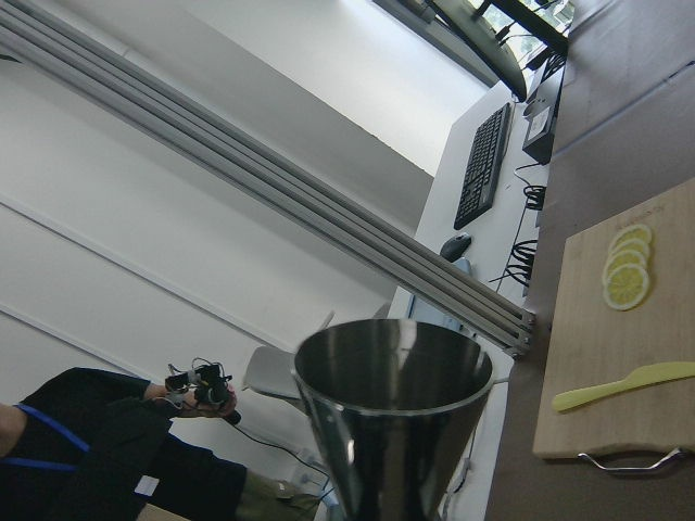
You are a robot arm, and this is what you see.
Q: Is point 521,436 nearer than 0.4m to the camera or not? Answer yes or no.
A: no
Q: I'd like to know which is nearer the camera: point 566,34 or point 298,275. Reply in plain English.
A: Point 566,34 is in front.
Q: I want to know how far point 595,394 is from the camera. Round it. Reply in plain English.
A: Maybe 0.6m.
